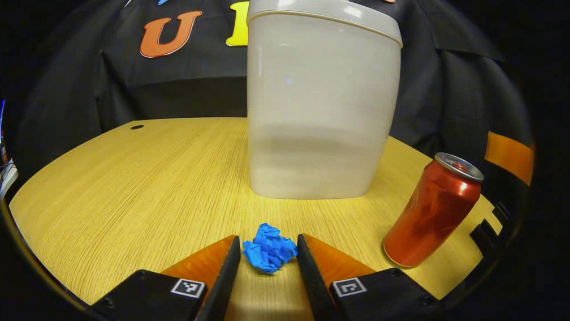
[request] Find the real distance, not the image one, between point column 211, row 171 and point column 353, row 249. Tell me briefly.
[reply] 238 mm
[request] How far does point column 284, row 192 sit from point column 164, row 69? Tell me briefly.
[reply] ~730 mm
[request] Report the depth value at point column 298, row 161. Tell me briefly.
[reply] Around 202 mm.
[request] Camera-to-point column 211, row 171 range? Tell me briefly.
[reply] 273 mm from the camera.
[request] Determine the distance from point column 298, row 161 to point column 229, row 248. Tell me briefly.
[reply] Looks like 127 mm.
